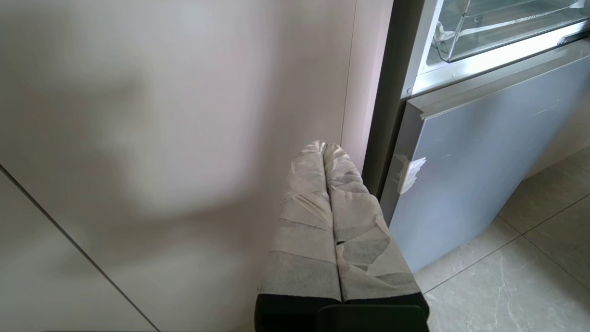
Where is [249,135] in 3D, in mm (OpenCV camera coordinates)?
(-70, -46, 480)

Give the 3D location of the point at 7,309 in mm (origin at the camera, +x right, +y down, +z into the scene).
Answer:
(-425, 212, 472)

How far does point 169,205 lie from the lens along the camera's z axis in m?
0.492

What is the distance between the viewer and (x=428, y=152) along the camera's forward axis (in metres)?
0.601

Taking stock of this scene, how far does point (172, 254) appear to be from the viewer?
1.875 feet

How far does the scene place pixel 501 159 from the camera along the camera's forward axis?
816 millimetres

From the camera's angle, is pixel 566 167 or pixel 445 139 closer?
pixel 445 139

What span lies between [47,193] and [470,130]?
0.700 m

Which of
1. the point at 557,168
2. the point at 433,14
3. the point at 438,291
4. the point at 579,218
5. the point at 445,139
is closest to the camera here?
the point at 433,14

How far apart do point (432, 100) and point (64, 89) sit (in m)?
0.537

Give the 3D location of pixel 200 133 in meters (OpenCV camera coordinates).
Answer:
(-0.130, -0.045, 0.437)

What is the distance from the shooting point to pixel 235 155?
493 millimetres

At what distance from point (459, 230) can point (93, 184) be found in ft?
3.447

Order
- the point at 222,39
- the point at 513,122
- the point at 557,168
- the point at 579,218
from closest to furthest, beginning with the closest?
the point at 222,39, the point at 513,122, the point at 579,218, the point at 557,168

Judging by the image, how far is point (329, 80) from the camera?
0.488 meters

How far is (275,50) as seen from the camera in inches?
16.21

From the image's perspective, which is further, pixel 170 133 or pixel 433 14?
pixel 433 14

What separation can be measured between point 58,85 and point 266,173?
0.311m

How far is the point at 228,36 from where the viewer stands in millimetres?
370

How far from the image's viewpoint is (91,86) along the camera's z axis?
33.6 centimetres

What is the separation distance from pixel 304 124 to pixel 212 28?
0.214 meters

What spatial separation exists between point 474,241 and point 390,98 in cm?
95.8
